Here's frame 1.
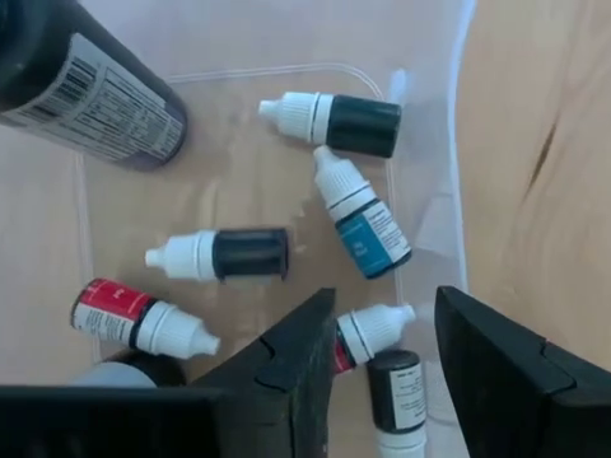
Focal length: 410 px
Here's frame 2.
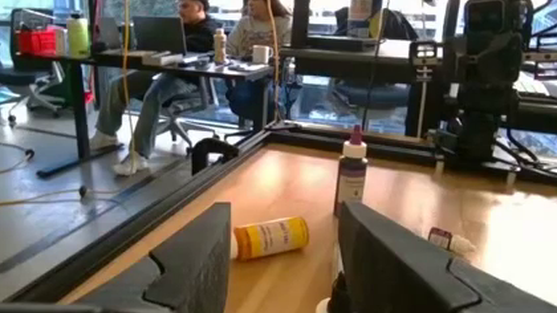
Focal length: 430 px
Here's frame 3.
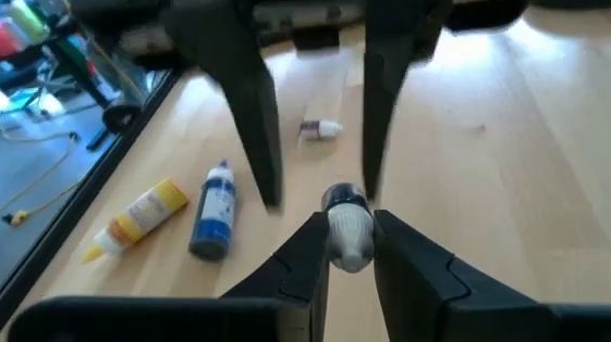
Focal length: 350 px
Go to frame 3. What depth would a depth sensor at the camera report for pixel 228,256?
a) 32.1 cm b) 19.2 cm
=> a
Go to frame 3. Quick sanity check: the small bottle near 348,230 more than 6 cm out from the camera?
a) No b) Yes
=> b
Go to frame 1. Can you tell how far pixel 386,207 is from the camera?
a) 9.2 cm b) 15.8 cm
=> b
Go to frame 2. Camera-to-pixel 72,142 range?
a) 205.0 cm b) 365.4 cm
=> b
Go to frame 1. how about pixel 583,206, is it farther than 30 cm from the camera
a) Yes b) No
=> b
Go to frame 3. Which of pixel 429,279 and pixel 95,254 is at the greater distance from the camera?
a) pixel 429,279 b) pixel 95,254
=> b
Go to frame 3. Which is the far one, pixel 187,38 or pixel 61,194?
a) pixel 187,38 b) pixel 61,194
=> b
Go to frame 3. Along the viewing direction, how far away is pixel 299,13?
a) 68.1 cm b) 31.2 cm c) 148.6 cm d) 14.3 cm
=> d
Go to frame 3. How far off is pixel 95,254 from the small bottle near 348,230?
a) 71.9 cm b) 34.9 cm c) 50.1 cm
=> b
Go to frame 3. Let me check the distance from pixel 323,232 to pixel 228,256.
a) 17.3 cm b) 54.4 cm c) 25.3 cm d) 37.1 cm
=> c
